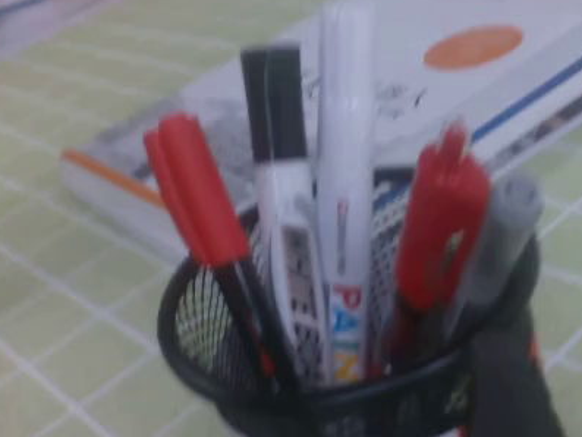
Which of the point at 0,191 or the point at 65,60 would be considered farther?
the point at 65,60

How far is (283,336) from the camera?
0.225m

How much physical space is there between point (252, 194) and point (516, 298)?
21.8 centimetres

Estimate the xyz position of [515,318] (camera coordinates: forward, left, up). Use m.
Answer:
(0.185, -0.047, -0.021)

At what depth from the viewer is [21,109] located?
27.57 inches

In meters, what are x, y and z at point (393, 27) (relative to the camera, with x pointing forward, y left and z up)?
(0.515, -0.060, 0.112)

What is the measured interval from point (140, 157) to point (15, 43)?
0.484 meters

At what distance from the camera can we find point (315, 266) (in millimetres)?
233

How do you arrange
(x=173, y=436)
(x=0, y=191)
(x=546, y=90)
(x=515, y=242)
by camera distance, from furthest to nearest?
(x=0, y=191) > (x=546, y=90) > (x=173, y=436) > (x=515, y=242)

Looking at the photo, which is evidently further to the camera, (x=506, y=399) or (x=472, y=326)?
(x=472, y=326)

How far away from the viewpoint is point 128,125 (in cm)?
50.4

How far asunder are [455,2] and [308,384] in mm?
345

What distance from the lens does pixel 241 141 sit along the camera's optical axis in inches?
17.32

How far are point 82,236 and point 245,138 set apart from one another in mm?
110

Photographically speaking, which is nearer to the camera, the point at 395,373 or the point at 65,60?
the point at 395,373

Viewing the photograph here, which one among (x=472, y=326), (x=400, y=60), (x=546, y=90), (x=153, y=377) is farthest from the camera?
(x=400, y=60)

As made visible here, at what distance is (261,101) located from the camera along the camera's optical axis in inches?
8.99

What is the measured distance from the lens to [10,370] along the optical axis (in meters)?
0.394

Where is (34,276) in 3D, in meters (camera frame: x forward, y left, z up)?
(0.461, 0.131, -0.030)

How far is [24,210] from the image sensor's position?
53.4cm

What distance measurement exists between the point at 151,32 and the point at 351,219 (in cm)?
58.8

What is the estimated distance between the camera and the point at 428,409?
0.588 ft

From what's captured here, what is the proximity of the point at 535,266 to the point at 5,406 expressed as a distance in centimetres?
25.8
